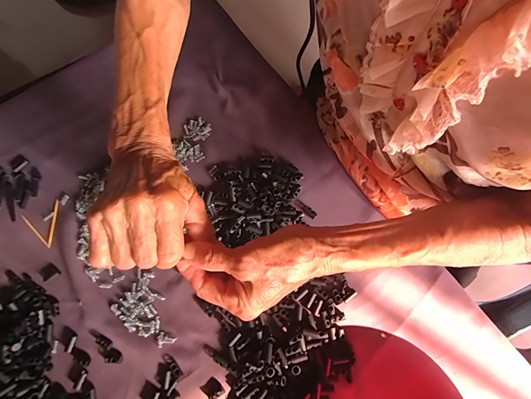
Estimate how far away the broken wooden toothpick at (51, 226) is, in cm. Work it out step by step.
Opposite edges: (57, 199), (48, 248)
True size ≈ 6.4 cm
Size in the image = √((57 - 48)² + (248 - 199)²) = 50 px
Focal length ≈ 300 px
Distance = focal length · true size / size in the image = 300 · 6.4 / 50 = 38.4 cm
